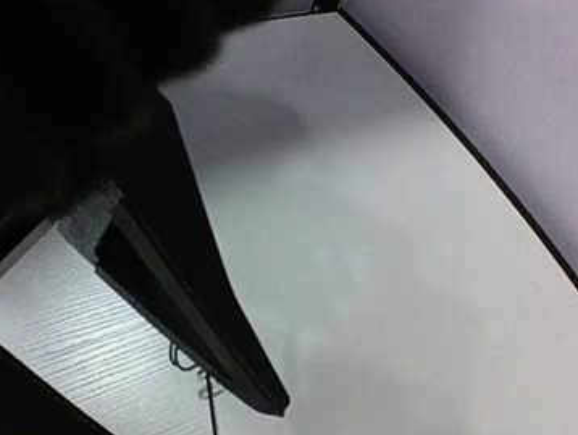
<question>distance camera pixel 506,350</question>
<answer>505 mm</answer>
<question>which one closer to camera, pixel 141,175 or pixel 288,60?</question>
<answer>pixel 141,175</answer>
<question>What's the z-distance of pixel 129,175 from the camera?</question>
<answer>101 mm</answer>
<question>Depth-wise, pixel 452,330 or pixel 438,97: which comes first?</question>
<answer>pixel 452,330</answer>
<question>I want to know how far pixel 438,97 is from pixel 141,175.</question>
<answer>693 mm</answer>
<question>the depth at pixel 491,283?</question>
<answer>549 mm</answer>
